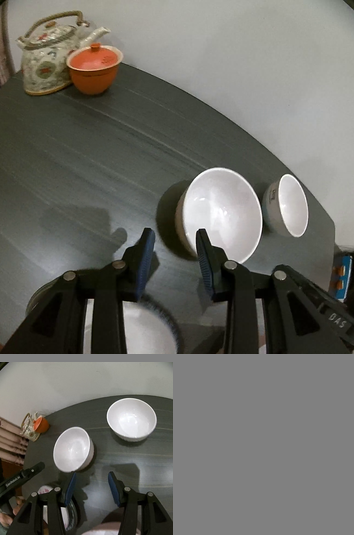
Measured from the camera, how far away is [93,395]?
1.033 feet

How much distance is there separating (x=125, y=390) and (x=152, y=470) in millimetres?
309

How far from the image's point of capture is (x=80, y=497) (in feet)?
0.679

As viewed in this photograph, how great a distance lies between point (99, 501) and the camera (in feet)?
0.590

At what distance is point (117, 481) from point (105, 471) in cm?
11.7

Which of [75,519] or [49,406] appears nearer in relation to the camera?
[75,519]

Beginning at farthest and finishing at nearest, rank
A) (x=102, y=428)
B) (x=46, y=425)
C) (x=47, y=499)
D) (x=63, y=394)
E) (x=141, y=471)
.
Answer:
(x=46, y=425)
(x=63, y=394)
(x=102, y=428)
(x=141, y=471)
(x=47, y=499)

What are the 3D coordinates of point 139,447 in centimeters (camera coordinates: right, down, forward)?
(13.6, -0.5, 18.2)

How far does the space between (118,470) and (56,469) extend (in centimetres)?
21.2

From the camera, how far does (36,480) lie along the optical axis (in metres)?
0.322

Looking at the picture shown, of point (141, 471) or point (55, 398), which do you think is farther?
point (55, 398)

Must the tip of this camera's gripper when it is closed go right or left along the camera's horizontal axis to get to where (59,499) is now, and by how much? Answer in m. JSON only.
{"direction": "left", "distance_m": 0.038}

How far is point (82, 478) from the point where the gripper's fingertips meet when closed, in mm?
108

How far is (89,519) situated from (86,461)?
0.560 feet

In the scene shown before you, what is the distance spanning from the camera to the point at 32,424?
0.382 meters

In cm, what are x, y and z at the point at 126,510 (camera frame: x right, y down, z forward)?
(3.1, 4.9, 4.5)

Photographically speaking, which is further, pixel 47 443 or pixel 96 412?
pixel 47 443

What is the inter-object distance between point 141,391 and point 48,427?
1.575 feet

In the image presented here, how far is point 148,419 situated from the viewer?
0.159 meters

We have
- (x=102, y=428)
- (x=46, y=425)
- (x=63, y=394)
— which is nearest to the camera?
(x=102, y=428)

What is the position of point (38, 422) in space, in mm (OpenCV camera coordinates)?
(-247, -134, 353)

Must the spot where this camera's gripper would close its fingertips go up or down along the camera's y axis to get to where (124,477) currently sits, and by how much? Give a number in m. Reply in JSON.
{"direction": "down", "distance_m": 0.027}

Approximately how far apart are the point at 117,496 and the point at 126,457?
14.3 centimetres

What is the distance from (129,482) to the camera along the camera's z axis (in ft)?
0.541

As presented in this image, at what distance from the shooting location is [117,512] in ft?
0.481

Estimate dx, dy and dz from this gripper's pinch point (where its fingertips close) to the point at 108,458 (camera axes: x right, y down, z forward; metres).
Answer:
(0.048, -0.017, 0.085)

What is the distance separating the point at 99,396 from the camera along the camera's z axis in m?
0.312
